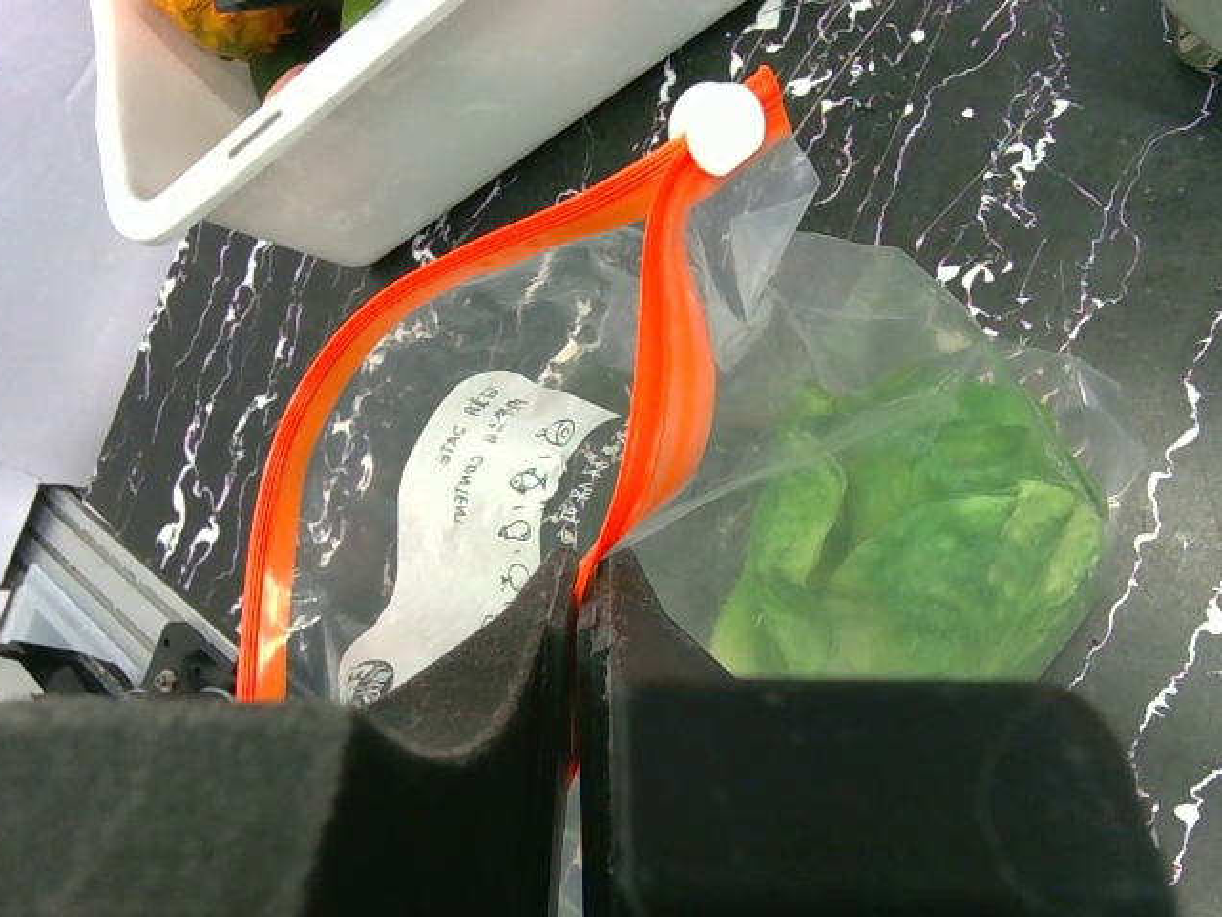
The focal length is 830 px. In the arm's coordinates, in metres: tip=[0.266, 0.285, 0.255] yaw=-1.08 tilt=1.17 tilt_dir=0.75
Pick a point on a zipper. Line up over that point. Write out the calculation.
Zipper: pixel (653, 191)
Where the gripper would land: (882, 610)
Gap right in the picture: about 0.017 m, after correcting for the viewing angle (in raw pixels, the point is left of the landing spot)
Gap up in the picture: about 0.067 m
Picture right, in the arm's axes = (cos(yaw), sin(yaw)) = (cos(-1.08), sin(-1.08)) = (0.471, -0.882)
Picture up, in the arm's axes = (-sin(yaw), cos(yaw)) = (0.882, 0.471)
Move = gap right * picture right + gap up * picture up = 0.017 * (0.471, -0.882) + 0.067 * (0.882, 0.471) = (0.067, 0.017) m
Goal = tip + move = (0.266, 0.285) + (0.067, 0.017) = (0.333, 0.302) m
Distance to move = sqrt(0.067^2 + 0.017^2) = 0.069 m
Lined up before the move (within 0.02 m)? 0.069 >= 0.02, so no
